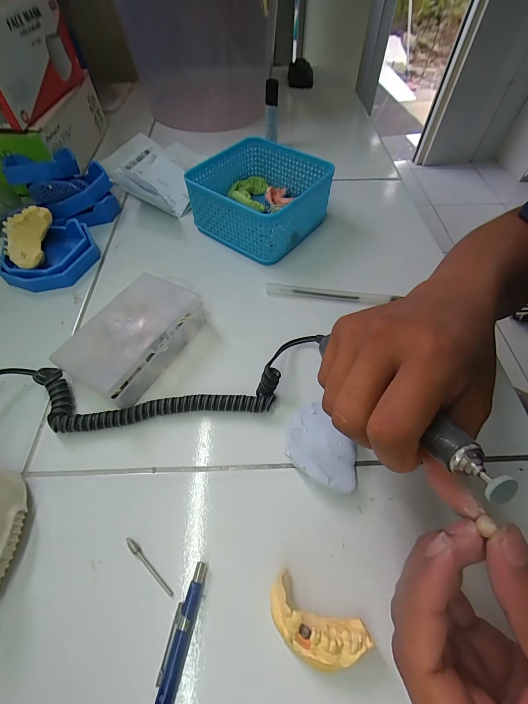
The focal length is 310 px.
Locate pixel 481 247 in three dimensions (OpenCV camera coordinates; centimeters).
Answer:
(18.5, -8.9, 26.2)

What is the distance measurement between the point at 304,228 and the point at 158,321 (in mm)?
206

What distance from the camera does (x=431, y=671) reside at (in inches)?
4.26

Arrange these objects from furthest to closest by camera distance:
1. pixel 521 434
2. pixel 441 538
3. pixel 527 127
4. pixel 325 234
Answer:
pixel 527 127 > pixel 325 234 > pixel 521 434 > pixel 441 538

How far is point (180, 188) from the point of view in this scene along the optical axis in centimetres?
39.7

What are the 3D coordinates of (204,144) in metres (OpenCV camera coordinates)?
(-0.110, -0.381, 0.563)

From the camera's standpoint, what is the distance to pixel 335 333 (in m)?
0.195

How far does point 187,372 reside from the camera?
0.928 ft

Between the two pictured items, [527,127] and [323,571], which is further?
[527,127]

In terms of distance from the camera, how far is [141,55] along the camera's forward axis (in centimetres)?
57.7

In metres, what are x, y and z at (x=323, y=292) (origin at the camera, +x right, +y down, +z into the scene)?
(0.063, -0.062, 0.320)

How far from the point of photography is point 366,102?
795mm

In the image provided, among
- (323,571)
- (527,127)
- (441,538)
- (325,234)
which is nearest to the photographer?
(441,538)

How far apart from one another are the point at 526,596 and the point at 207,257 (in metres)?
0.365

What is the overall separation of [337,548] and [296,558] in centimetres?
2.8

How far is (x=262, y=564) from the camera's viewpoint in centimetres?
20.0

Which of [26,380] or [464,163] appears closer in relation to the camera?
[26,380]

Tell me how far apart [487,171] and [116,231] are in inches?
92.77

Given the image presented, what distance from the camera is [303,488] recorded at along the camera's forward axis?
0.740ft

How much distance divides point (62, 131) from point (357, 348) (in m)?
0.482

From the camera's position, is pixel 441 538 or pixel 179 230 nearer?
pixel 441 538

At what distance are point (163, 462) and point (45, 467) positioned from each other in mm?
89

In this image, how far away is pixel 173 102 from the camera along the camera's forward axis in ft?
2.249
